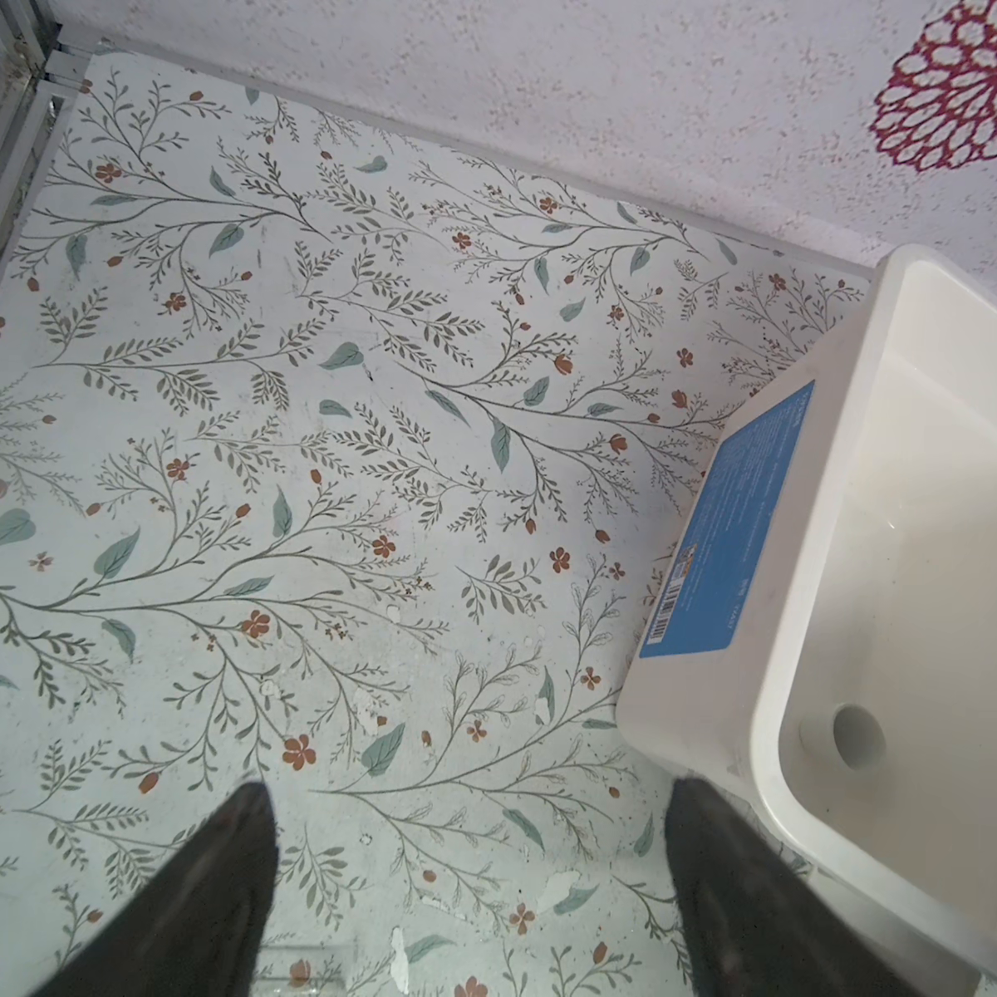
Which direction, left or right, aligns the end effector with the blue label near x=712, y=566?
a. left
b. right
b
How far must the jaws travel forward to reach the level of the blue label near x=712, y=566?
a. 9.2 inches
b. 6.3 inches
a
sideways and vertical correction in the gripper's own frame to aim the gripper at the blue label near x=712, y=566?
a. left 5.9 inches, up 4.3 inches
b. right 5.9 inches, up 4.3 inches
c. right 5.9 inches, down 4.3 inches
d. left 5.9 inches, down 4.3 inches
c
